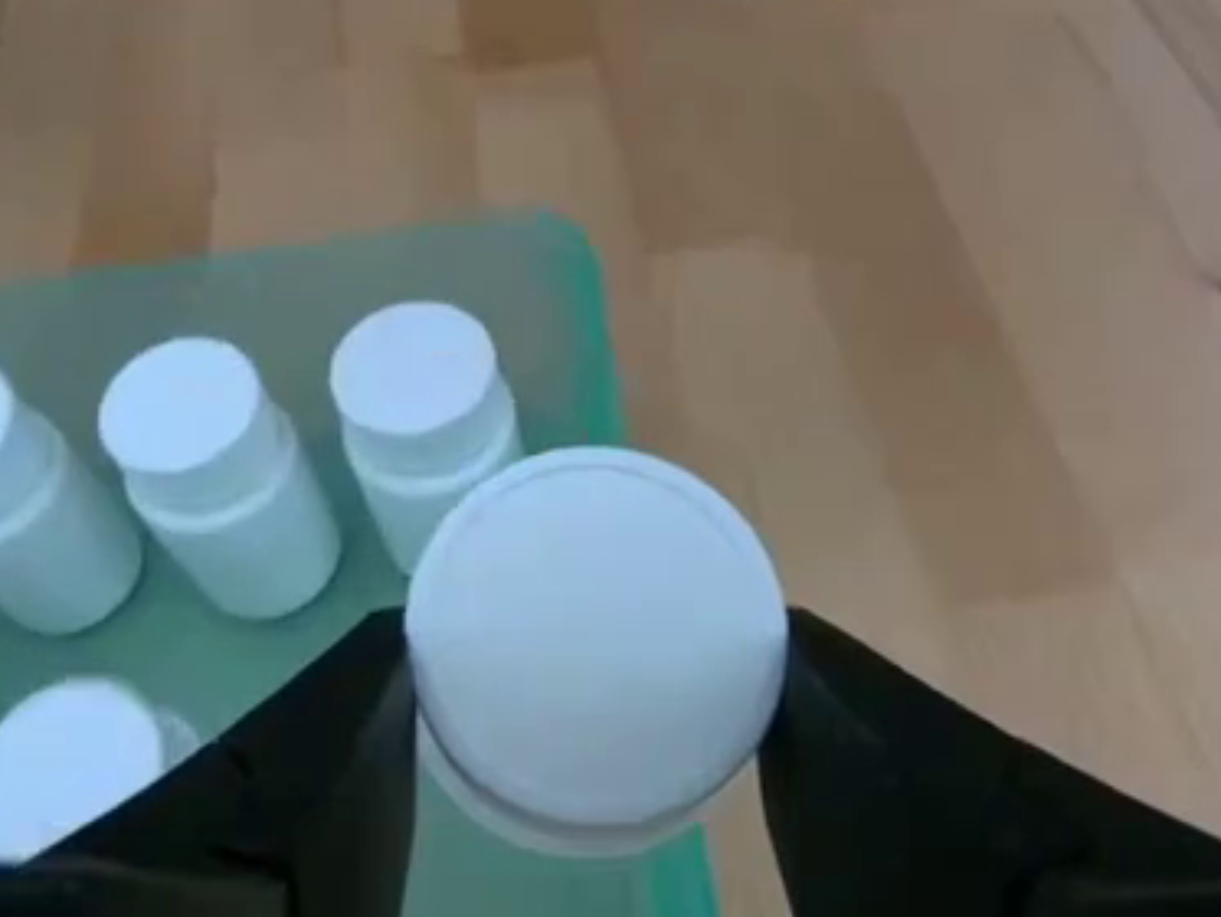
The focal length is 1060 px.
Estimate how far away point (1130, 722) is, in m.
0.238
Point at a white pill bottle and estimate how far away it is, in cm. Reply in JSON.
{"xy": [590, 659], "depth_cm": 9.6}
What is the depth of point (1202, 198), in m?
0.313
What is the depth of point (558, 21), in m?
0.390
